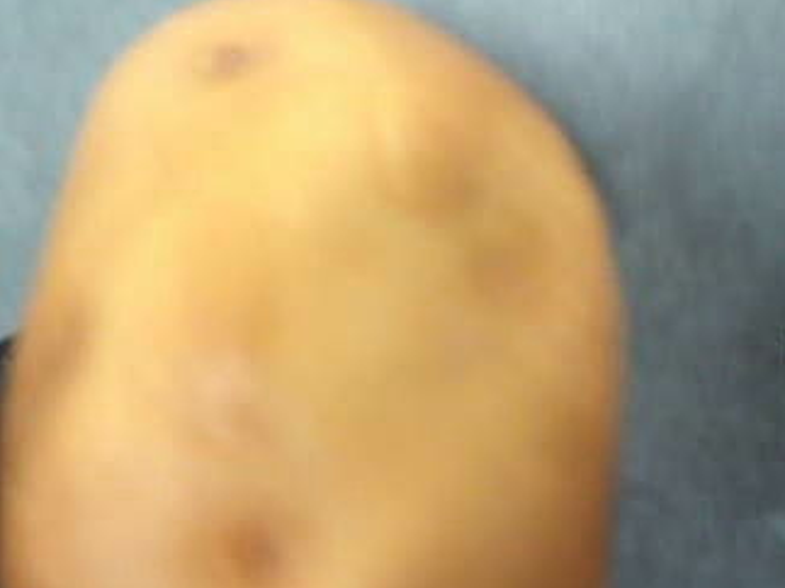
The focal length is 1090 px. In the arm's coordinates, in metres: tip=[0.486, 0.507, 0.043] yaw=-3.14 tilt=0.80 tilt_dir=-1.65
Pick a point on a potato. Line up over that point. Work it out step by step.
Potato: pixel (307, 346)
Spot straight below the gripper: (443, 358)
Gap right in the image ~ -0.015 m
Gap up in the image ~ -0.010 m
Image right, in the arm's axes = (cos(yaw), sin(yaw)) = (cos(-3.14), sin(-3.14)) = (-1.000, -0.002)
Image up, in the arm's axes = (-sin(yaw), cos(yaw)) = (0.002, -1.000)
Move = gap right * image right + gap up * image up = -0.015 * (-1.000, -0.002) + (-0.010) * (0.002, -1.000) = (0.015, 0.010) m
New position = tip + move = (0.486, 0.507) + (0.015, 0.010) = (0.501, 0.517) m
Distance to move = sqrt(0.015**2 + 0.010**2) = 0.018 m
Lined up already (within 0.02 m)? 0.018 < 0.02, so yes
